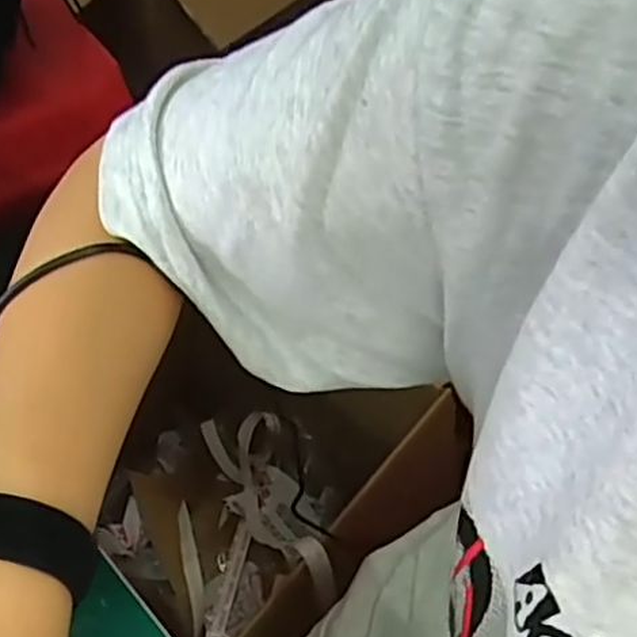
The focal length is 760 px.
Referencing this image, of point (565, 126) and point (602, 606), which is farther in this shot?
point (602, 606)

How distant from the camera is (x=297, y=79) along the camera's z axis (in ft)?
0.799

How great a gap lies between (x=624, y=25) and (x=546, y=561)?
0.137 metres

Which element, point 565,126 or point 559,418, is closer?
point 565,126

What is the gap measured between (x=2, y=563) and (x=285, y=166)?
15.1cm

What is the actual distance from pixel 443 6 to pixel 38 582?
0.191 meters

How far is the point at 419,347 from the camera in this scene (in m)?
0.327

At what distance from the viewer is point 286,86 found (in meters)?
0.246

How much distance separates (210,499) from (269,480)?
0.287 feet

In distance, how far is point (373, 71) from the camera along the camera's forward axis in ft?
0.742

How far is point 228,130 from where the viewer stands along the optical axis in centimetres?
26.0

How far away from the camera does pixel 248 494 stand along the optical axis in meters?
0.893

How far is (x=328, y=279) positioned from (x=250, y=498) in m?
0.661

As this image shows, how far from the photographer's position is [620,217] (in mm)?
193

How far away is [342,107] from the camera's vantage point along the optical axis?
0.228 metres

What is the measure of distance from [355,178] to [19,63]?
2.212 feet

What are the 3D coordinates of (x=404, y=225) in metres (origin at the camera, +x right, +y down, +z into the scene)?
(0.024, -0.026, 0.246)

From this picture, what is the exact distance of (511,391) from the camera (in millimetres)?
234

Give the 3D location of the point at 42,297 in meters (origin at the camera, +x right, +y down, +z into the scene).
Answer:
(-0.099, -0.007, 0.265)

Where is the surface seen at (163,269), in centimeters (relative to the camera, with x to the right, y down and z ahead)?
(-5.9, -1.8, 28.5)
